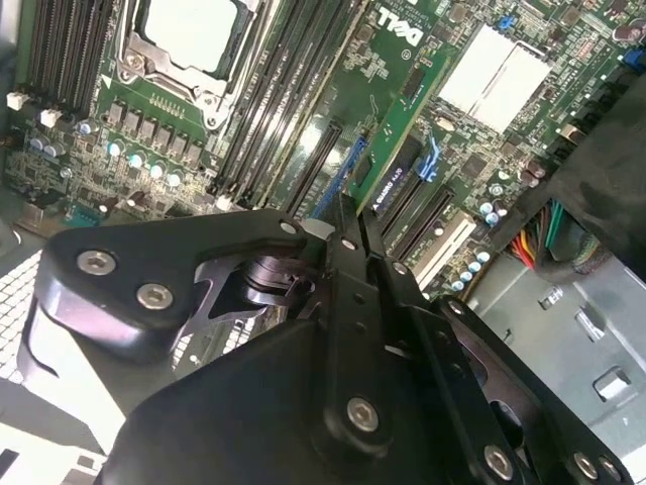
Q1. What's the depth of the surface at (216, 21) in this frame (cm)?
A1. Around 21.2 centimeters.

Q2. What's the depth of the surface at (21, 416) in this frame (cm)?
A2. Around 16.8 centimeters.

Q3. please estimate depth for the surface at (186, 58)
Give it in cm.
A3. Around 22.3 centimeters.

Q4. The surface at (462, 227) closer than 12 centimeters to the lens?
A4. No.

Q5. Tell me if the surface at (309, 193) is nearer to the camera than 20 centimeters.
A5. No.

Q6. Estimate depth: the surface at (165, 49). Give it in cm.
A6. Around 22.2 centimeters.

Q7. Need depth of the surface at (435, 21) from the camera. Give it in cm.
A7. Around 21.0 centimeters.

